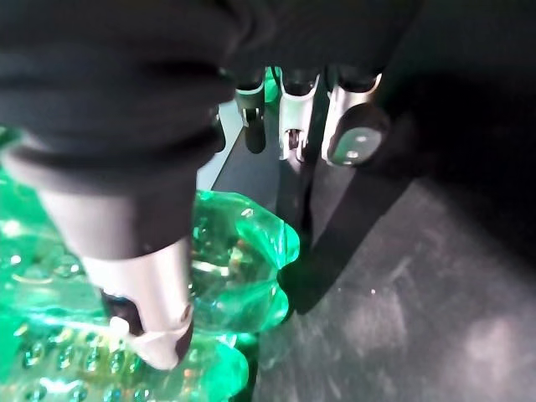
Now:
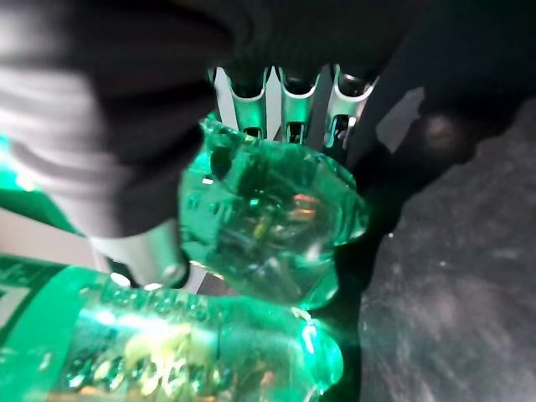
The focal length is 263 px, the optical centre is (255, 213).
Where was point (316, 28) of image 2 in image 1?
on the gripper
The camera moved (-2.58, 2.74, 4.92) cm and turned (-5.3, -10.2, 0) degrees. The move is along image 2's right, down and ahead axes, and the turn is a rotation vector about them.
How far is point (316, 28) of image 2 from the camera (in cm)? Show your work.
Same point in image 1: it moves with the camera, so can't triangulate
Depth ≈ 6.0 cm
